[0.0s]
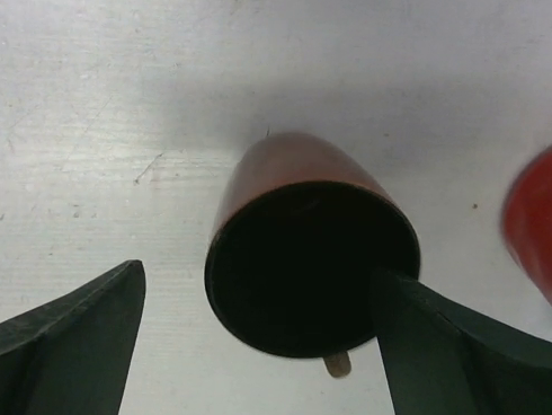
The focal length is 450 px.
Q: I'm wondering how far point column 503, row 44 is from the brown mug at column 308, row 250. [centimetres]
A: Point column 503, row 44 lies at a distance from the brown mug at column 308, row 250 of about 12.1 centimetres.
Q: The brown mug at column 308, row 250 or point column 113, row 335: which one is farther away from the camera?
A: Between the brown mug at column 308, row 250 and point column 113, row 335, the more distant from the lens is the brown mug at column 308, row 250.
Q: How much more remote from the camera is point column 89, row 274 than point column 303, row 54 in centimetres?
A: In this image, point column 89, row 274 is behind point column 303, row 54 by roughly 4.2 centimetres.
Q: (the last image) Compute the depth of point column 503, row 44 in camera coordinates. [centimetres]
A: Point column 503, row 44 is at a depth of 19.1 centimetres.
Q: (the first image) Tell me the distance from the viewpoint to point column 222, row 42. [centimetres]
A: The camera's distance to point column 222, row 42 comes out to 18.2 centimetres.
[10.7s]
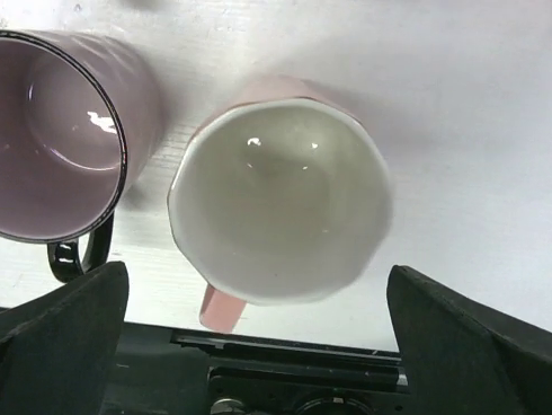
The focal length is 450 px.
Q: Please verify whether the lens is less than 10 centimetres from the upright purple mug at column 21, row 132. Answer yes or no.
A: no
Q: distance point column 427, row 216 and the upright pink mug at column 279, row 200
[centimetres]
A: The distance of point column 427, row 216 from the upright pink mug at column 279, row 200 is about 9.8 centimetres.
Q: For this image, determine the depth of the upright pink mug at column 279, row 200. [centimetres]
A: The camera sees the upright pink mug at column 279, row 200 at a depth of 26.5 centimetres.
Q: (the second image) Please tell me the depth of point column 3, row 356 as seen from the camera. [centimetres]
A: The camera depth at point column 3, row 356 is 7.6 centimetres.
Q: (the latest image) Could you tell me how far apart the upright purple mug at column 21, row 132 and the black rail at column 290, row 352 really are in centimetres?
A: A string stretched from the upright purple mug at column 21, row 132 to the black rail at column 290, row 352 would measure 23.1 centimetres.
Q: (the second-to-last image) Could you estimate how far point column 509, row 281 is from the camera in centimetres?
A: From where the picture was taken, point column 509, row 281 is about 25.0 centimetres away.
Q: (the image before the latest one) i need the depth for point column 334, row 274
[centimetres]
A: From where the picture was taken, point column 334, row 274 is about 17.6 centimetres away.
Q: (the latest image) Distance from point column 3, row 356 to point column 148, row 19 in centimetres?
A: Between point column 148, row 19 and point column 3, row 356, the distance is 20.8 centimetres.
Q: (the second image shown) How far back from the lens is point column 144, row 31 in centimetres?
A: The range from the camera to point column 144, row 31 is 24.1 centimetres.
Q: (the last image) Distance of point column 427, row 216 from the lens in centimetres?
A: The depth of point column 427, row 216 is 28.7 centimetres.
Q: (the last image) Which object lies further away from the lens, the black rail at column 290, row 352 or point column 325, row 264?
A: Of the pair the black rail at column 290, row 352 and point column 325, row 264, the one farther out is the black rail at column 290, row 352.
